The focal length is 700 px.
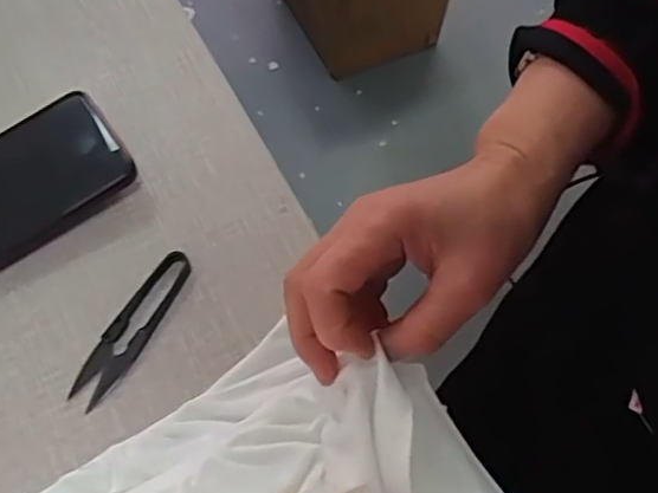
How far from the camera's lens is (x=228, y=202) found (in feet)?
1.424

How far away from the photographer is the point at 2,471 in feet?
1.174

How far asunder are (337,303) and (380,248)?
0.029 metres

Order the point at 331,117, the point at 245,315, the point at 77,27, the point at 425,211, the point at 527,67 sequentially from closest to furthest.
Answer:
1. the point at 425,211
2. the point at 527,67
3. the point at 245,315
4. the point at 77,27
5. the point at 331,117

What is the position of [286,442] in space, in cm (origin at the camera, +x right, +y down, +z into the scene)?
(-2.1, 9.4, 34.0)

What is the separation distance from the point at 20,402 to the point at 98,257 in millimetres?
93

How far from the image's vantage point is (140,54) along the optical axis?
0.486m

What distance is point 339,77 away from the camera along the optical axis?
5.014 feet

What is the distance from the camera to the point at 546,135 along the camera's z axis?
32.0 cm

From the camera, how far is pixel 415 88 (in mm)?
1569

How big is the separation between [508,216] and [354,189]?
119.4cm

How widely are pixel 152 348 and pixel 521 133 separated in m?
0.227

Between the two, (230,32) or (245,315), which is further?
(230,32)

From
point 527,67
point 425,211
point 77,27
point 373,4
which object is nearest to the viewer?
point 425,211

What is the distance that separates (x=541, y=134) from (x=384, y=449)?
0.518 ft

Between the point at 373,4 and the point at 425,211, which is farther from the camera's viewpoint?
the point at 373,4

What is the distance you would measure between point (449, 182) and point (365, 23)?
1139mm

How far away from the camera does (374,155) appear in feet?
4.933

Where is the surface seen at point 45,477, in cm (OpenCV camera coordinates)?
(-14.7, 11.9, 35.8)

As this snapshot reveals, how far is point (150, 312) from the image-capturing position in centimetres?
39.6

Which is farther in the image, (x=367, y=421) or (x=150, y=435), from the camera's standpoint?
(x=150, y=435)

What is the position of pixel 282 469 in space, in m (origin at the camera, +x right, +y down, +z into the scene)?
(-0.023, 0.106, 0.336)

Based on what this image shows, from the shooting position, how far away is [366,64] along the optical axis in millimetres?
1499
